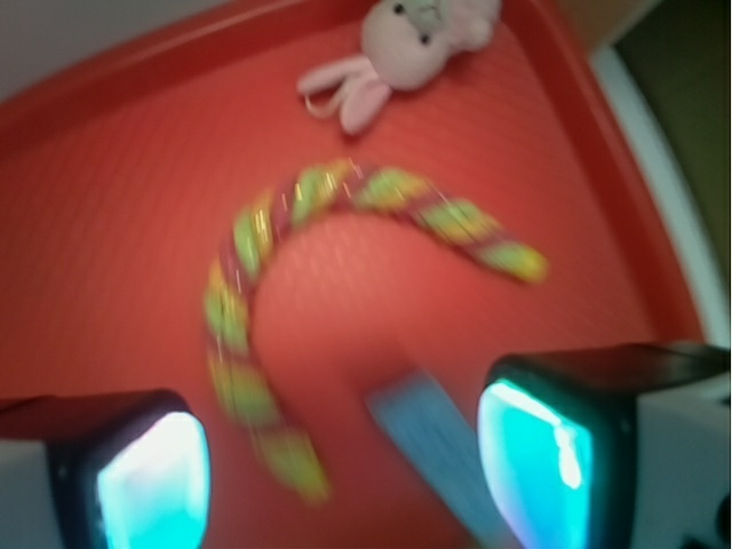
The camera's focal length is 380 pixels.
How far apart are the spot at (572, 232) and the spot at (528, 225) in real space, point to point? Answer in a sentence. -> The real-world distance between the spot at (572, 232) and the spot at (528, 225) is approximately 2.2 cm.
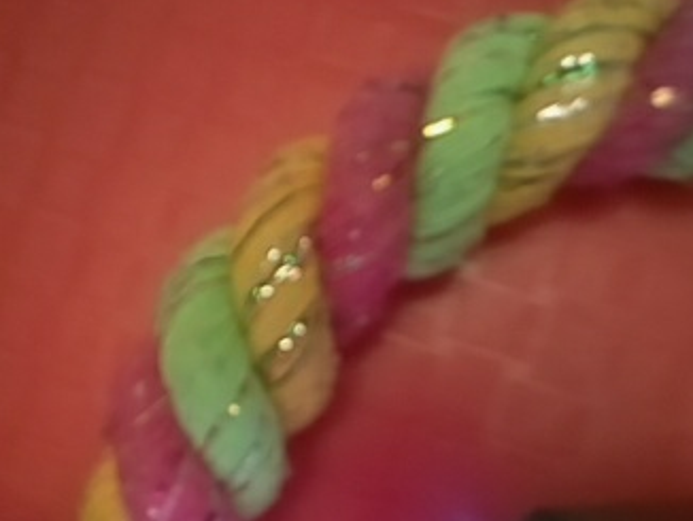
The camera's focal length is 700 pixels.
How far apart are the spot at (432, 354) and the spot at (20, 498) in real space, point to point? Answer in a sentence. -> The real-world distance between the spot at (432, 354) and the spot at (20, 498) is approximately 4.6 cm.
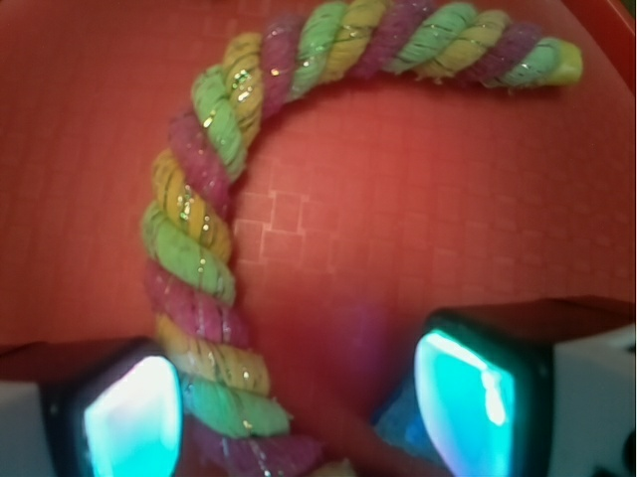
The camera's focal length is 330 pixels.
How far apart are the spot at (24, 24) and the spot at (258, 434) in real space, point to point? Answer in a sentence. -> The real-world distance between the spot at (24, 24) and the spot at (258, 434) is approximately 13.1 cm.
